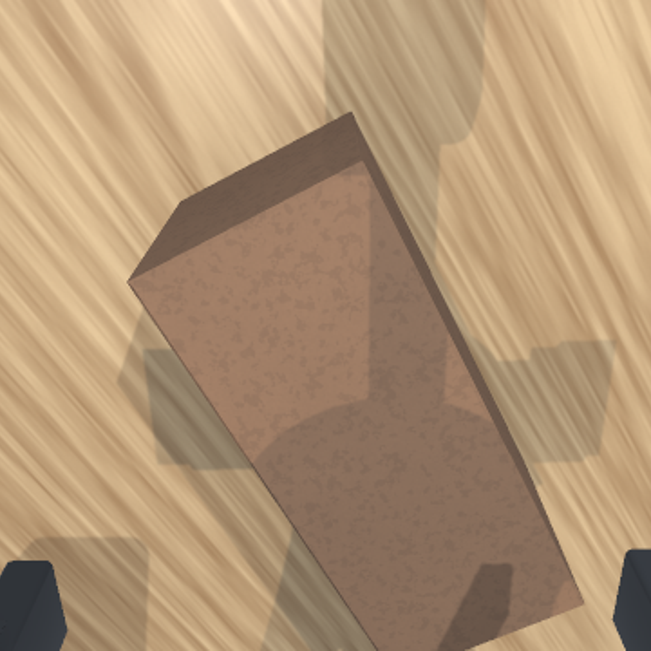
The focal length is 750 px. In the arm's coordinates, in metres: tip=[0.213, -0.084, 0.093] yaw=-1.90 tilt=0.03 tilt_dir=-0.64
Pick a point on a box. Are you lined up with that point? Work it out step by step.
Box: pixel (357, 395)
Where the gripper would land: (336, 456)
Offset right in the image ≈ 0.005 m
Offset up in the image ≈ 0.014 m
Image right, in the arm's axes = (cos(yaw), sin(yaw)) = (cos(-1.90), sin(-1.90)) = (-0.323, -0.946)
Image up, in the arm's axes = (-sin(yaw), cos(yaw)) = (0.946, -0.323)
Move = offset right × image right + offset up × image up = 0.005 × (-0.323, -0.946) + 0.014 × (0.946, -0.323) = (0.012, -0.009) m
Target = tip + move = (0.213, -0.084) + (0.012, -0.009) = (0.225, -0.093) m
Length of the move = √(0.012² + (-0.009)²) = 0.015 m
Lined up (within 0.02 m)? 0.015 < 0.02, so yes
